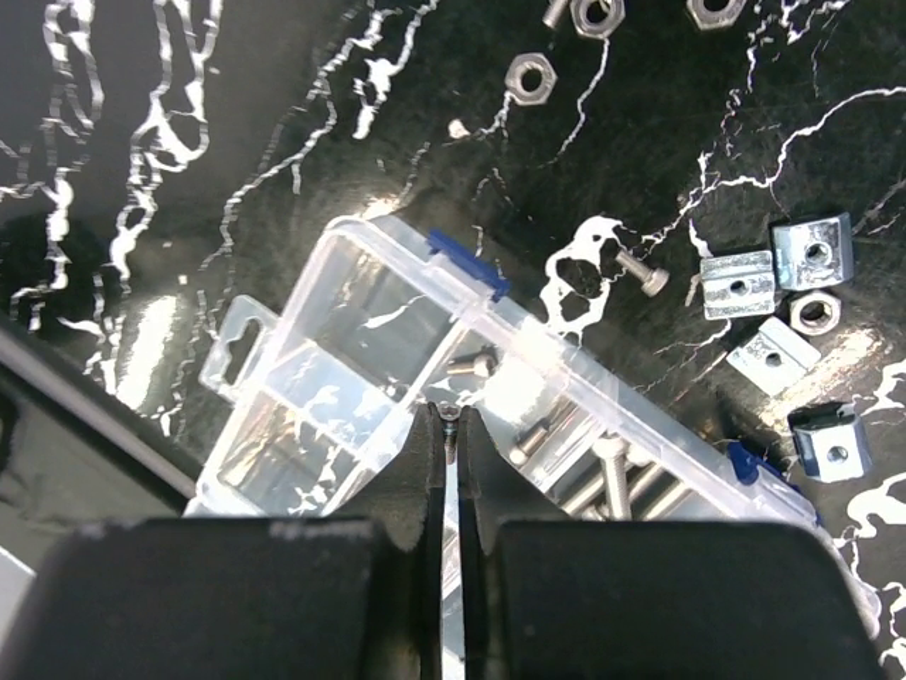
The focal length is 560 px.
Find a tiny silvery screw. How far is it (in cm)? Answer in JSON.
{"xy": [653, 279], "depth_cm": 17.8}
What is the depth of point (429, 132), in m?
0.181
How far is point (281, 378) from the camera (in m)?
0.191
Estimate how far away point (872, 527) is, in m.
0.187
